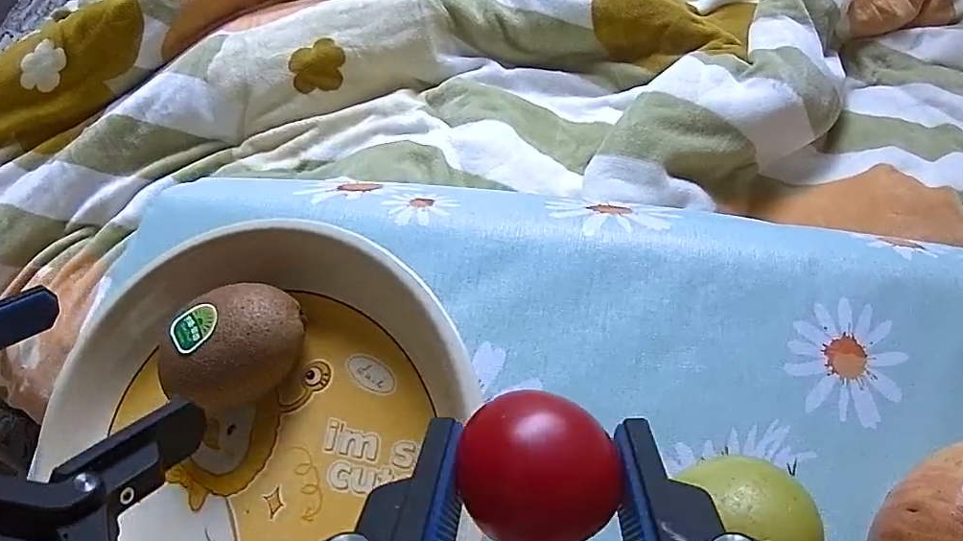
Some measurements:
Suppose the planner flips the frame vertically. Which side, right or left, holds the kiwi? left
In a horizontally mirrored copy of this shot, the red round fruit at 540,472 sits on which side of the green apple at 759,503, left or right? right
Would the lens need a longer focus distance for the red round fruit at 540,472 than for the green apple? no
A curtain drawn sideways across the camera's view hides the kiwi sooner than the green apple. Was it drawn from the left or right? left
If the red round fruit at 540,472 were put where the kiwi is and the kiwi where the red round fruit at 540,472 is, would the kiwi be moving toward the camera? yes
